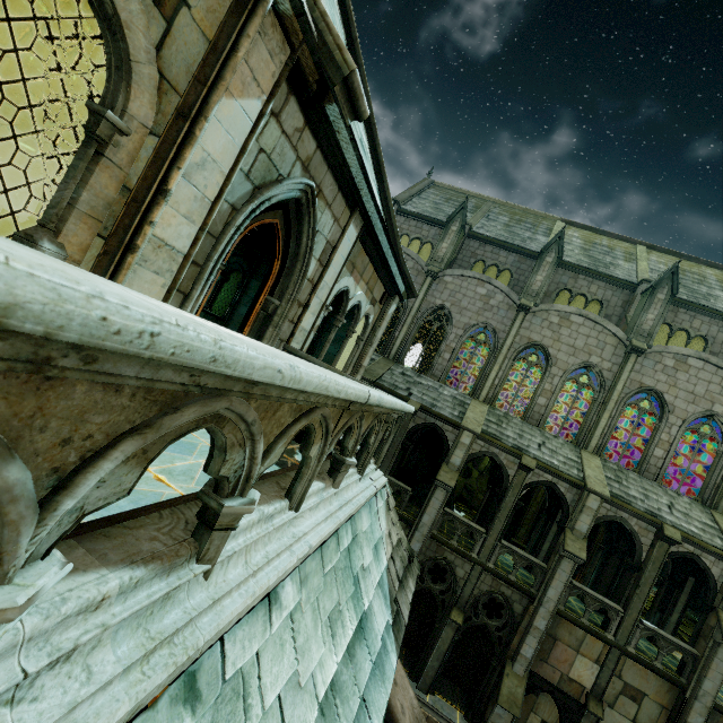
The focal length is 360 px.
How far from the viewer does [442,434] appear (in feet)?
61.6

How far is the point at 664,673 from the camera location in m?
14.7

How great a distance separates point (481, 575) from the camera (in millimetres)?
17016

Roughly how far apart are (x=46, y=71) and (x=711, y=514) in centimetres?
3192

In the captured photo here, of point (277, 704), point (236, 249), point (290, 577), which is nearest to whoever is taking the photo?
point (277, 704)

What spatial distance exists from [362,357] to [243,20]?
775 centimetres

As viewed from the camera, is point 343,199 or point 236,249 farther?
point 236,249

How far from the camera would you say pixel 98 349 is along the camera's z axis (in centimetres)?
76

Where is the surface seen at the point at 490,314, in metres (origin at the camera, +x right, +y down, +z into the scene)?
(7.83, -2.84, 21.89)

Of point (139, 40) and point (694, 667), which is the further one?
point (694, 667)

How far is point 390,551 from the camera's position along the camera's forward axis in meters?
5.09

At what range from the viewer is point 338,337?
895 centimetres

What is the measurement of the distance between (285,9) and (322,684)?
5556 millimetres

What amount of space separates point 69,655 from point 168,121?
3.54 m

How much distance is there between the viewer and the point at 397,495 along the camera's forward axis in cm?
2105

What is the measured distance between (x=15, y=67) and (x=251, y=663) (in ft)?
56.1

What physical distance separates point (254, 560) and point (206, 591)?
42cm

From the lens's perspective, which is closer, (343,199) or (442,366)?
(343,199)

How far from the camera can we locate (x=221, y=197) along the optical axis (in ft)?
11.7

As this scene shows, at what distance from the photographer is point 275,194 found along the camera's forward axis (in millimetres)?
4387

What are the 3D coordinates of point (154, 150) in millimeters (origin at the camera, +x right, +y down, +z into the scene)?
(-1719, -1747, 2998)

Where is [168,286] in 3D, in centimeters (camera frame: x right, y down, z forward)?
(-187, -73, 351)

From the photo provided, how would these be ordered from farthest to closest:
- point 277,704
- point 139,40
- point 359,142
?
point 359,142 → point 139,40 → point 277,704
